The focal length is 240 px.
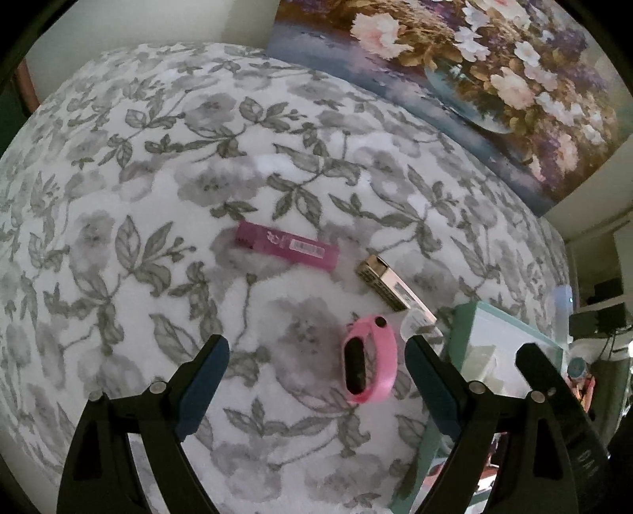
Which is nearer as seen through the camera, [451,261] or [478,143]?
[451,261]

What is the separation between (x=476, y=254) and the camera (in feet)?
0.801

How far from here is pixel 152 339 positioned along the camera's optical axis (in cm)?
14.7

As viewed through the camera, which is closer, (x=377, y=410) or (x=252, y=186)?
(x=377, y=410)

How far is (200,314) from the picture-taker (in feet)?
0.529

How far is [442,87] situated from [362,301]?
324mm

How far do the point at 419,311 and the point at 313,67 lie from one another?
14.11 inches

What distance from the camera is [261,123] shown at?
218 millimetres

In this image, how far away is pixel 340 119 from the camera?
0.804 feet

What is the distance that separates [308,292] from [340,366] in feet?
0.205

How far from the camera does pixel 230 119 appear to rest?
21.1 centimetres

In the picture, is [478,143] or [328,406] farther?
[478,143]

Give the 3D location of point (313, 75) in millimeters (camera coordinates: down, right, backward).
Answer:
(-282, -2, -265)

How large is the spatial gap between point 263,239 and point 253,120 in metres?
0.145

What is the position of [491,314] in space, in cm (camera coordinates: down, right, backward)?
(4.5, 18.5, -20.5)

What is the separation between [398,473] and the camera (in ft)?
0.527

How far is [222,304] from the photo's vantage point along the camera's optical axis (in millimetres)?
168

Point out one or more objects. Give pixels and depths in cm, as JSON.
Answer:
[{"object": "floral bedspread", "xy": [158, 166], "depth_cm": 17.9}]
